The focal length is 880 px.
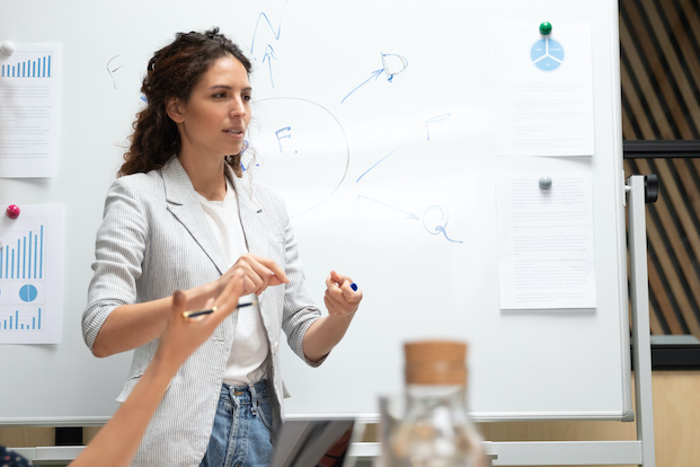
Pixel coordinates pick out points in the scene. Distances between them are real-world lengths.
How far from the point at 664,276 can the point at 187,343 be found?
240cm

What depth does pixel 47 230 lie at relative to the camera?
2501 mm

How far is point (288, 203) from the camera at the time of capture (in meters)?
2.55

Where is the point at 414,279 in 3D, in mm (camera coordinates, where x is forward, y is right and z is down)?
(2531, 185, 132)

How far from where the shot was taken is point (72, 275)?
2.49 meters

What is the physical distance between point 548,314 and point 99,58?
150 cm

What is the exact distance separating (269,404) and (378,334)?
61 cm

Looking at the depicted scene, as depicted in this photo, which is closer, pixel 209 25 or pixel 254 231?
pixel 254 231

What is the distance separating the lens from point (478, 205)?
2.56 m

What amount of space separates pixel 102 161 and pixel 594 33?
4.92 feet

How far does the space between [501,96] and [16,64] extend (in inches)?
56.1

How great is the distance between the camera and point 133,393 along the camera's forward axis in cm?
109

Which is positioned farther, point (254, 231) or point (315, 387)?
point (315, 387)

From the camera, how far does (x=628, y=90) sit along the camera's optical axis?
3172 mm

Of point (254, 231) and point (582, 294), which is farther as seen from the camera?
point (582, 294)

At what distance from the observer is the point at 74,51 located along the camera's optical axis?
2.57 meters

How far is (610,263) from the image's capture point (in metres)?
2.53

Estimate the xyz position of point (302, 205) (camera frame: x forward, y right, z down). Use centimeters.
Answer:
(255, -14, -8)

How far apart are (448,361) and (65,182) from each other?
2070mm

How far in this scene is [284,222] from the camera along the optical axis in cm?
222

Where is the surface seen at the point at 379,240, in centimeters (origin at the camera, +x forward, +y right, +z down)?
(254, 8, 2)
